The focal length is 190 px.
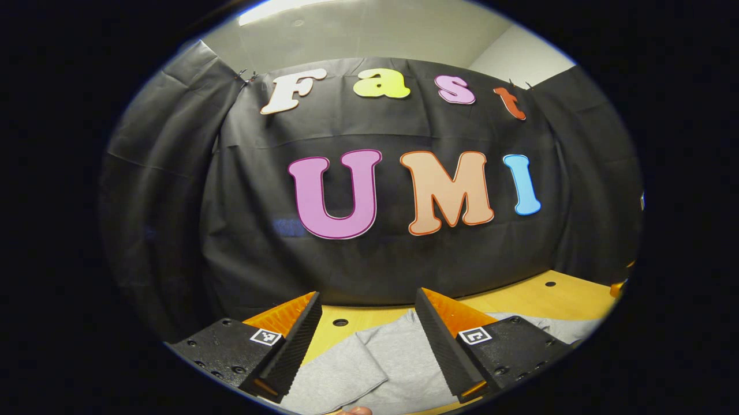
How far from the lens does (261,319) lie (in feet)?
0.26

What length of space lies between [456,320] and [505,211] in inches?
26.36

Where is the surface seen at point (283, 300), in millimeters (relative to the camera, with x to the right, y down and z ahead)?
(-337, 399, 584)

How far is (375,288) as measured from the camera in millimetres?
592

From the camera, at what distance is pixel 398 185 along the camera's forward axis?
0.58m

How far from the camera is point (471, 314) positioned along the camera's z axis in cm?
8.6

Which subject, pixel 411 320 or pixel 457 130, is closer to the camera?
pixel 411 320

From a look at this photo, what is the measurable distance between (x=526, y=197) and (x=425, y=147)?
0.48 meters

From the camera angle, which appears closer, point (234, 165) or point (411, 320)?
point (411, 320)

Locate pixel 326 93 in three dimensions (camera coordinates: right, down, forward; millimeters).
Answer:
(-181, -556, 614)

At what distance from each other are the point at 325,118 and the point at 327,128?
0.06 meters

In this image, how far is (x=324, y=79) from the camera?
2.046 feet

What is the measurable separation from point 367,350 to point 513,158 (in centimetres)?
91.6

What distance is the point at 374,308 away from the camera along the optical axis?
0.59 m

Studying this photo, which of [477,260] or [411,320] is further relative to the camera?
[477,260]

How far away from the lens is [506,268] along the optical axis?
54.6 cm

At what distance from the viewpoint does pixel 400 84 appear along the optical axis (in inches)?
24.04
